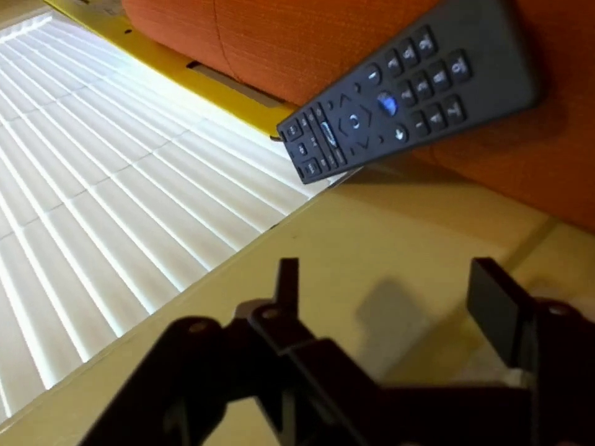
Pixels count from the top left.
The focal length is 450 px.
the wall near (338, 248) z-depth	248 millimetres
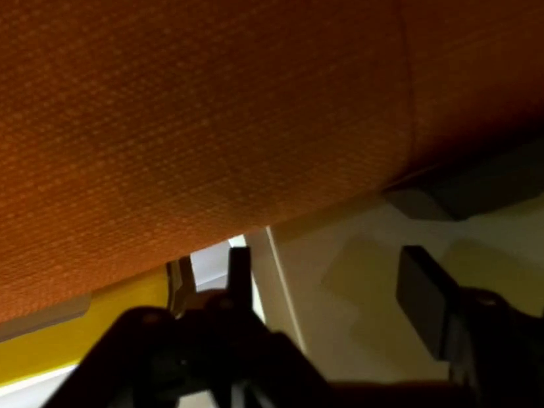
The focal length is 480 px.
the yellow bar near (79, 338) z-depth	212 millimetres
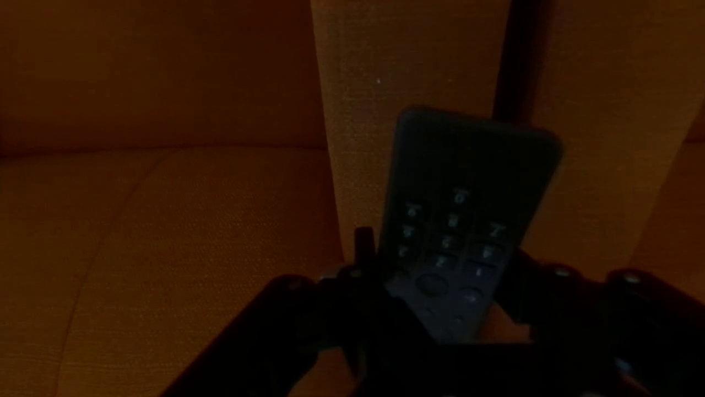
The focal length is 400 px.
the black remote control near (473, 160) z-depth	117 millimetres
